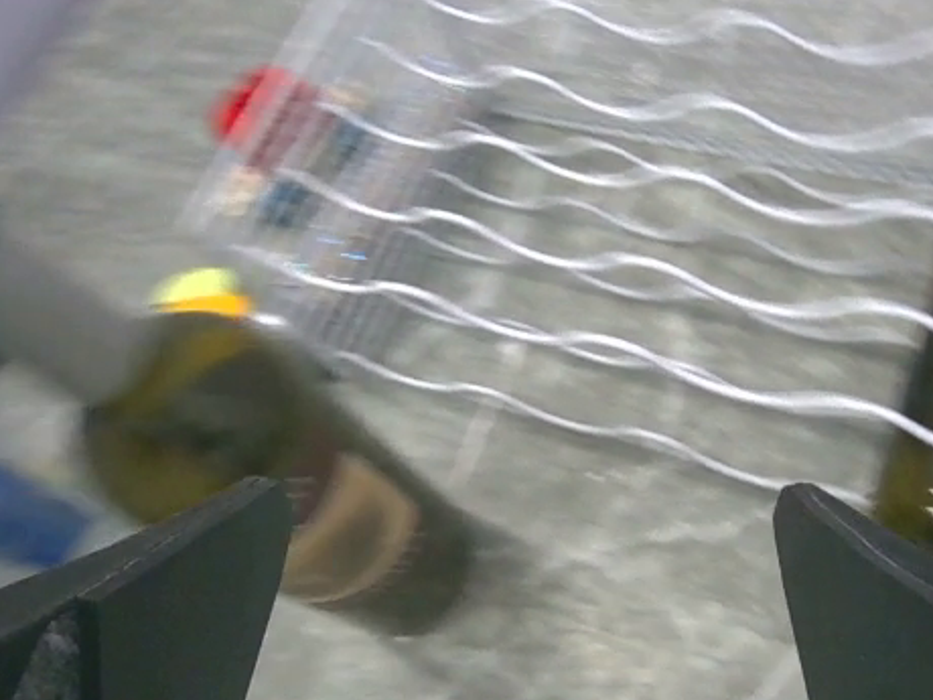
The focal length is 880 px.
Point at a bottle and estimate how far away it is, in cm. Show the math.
Location: (211, 412)
Edge pixels: (111, 502), (205, 311)
Apparent span = √((205 − 111)² + (502 − 311)²) = 213 px
Physical span ≈ 6.4 cm
Distance from the camera = focal length × physical span / apparent span = 880 × 6.4 / 213 = 26.4 cm
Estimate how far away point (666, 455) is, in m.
0.43
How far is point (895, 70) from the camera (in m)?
0.50
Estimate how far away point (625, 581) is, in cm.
41.0
